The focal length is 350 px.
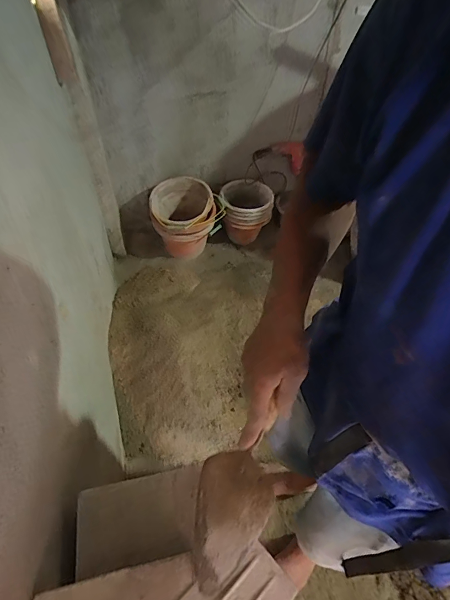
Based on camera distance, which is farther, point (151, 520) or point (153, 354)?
point (153, 354)

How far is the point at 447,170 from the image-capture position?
0.195 m

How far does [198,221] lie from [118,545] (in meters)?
1.237

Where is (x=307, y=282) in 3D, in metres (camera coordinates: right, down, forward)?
(0.101, -0.022, 0.436)

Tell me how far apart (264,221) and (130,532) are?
143.2 centimetres

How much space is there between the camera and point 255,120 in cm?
169.5

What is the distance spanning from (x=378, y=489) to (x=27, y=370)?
1.601ft

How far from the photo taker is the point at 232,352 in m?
1.358

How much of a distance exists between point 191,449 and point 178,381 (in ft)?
0.722

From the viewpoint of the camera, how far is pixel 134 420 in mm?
1172

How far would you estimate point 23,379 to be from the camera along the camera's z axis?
0.502 m

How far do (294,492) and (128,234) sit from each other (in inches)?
50.59

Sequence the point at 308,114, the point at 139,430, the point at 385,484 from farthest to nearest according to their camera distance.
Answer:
the point at 308,114, the point at 139,430, the point at 385,484

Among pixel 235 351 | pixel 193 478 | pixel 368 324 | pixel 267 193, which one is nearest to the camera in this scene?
pixel 368 324

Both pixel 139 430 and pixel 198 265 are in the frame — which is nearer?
pixel 139 430

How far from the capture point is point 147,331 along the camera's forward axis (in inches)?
47.33

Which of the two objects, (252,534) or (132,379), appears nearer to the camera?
(252,534)

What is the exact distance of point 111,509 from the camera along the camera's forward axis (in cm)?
54.9

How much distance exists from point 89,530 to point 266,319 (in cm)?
41.4

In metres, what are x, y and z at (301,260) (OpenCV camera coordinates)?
(0.092, -0.048, 0.425)

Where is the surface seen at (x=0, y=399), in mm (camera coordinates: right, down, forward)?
(-267, 118, 422)

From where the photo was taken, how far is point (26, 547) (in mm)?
424

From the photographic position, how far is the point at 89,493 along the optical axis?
0.558 metres
